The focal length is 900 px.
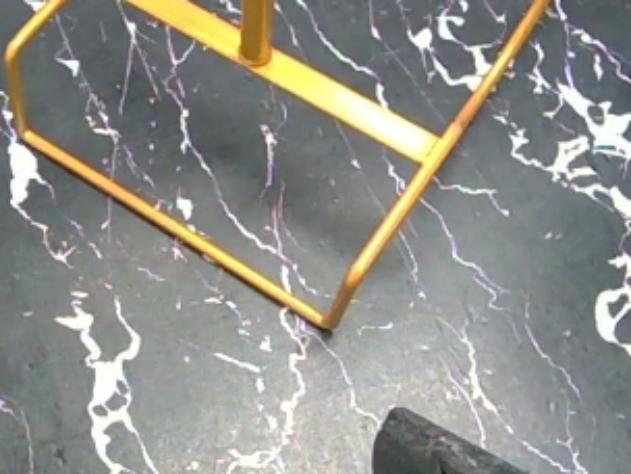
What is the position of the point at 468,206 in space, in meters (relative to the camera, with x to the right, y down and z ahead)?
(0.056, -0.011, 0.367)

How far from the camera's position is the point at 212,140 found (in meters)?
0.37

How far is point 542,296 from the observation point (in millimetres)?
354

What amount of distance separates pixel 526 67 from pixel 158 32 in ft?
0.49

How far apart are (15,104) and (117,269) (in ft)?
0.25

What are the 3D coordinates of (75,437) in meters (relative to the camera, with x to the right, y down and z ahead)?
(-0.086, 0.072, 0.310)

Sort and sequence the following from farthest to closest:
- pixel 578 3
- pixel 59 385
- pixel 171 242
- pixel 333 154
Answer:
pixel 578 3, pixel 333 154, pixel 171 242, pixel 59 385

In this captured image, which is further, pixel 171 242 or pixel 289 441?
pixel 171 242

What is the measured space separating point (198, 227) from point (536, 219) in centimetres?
12.8

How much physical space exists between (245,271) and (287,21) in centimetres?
11.7

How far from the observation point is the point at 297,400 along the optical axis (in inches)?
12.83

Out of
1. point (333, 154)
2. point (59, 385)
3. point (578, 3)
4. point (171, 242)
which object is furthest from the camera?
point (578, 3)

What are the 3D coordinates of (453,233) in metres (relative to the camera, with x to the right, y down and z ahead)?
(0.050, 0.000, 0.361)

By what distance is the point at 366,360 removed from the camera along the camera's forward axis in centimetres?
33.6

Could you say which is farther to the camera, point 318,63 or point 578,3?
point 578,3

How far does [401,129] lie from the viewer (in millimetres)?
321

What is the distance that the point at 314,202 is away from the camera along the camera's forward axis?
1.182 feet

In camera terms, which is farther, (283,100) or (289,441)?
(283,100)

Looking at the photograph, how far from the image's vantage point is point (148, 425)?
12.41 inches

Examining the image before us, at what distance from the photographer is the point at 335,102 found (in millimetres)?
325

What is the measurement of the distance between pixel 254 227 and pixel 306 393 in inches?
2.69

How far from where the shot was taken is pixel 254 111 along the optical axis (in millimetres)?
375

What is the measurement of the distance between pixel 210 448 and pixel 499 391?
10.4 centimetres
